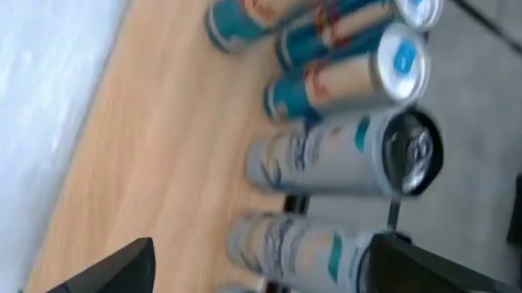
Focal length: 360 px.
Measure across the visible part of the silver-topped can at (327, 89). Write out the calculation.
Real span ≈ 13.8 cm
Opposite edges: (266, 113), (427, 53)
Apparent span = √((427 − 266)² + (113 − 53)²) = 172 px
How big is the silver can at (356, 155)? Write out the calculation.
Real span ≈ 15.8 cm
Opposite edges: (246, 163), (442, 150)
Apparent span = √((442 − 246)² + (163 − 150)²) = 196 px
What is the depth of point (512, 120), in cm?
222.0
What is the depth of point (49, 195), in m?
0.306
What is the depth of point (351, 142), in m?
0.223
